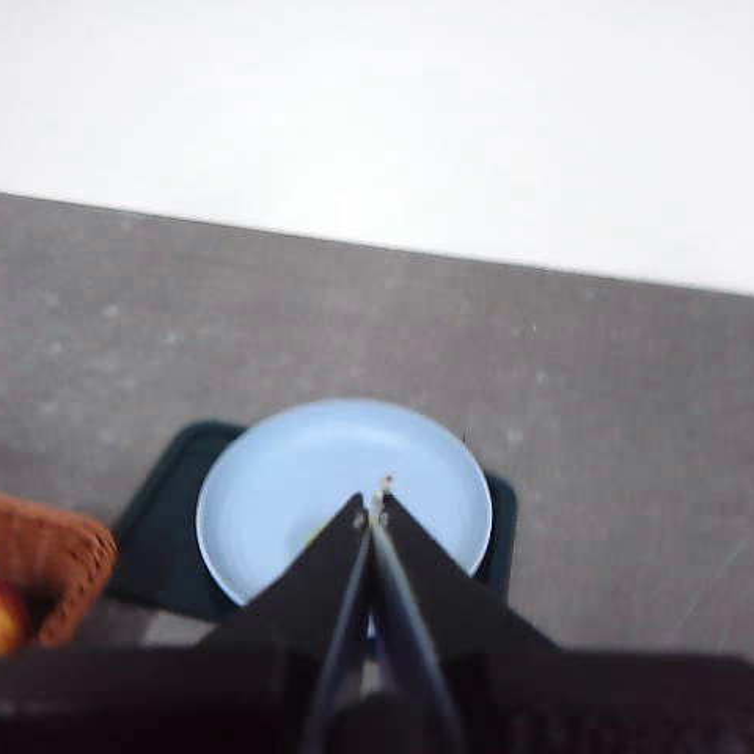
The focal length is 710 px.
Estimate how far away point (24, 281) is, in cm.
72.8
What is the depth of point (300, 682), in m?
0.07
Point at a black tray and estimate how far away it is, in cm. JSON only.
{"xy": [162, 572], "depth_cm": 46.4}
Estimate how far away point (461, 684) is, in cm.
6.6
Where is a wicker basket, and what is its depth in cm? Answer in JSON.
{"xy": [47, 550], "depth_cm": 43.4}
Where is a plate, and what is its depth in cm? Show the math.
Pixel: (274, 487)
Edges: (197, 514), (483, 475)
Size in the image = √((483 − 197)² + (514 − 475)²) = 289 px
Physical size ≈ 19.7 cm
Depth = focal length × physical size ÷ size in the image = 710 × 19.7 ÷ 289 = 48.4 cm
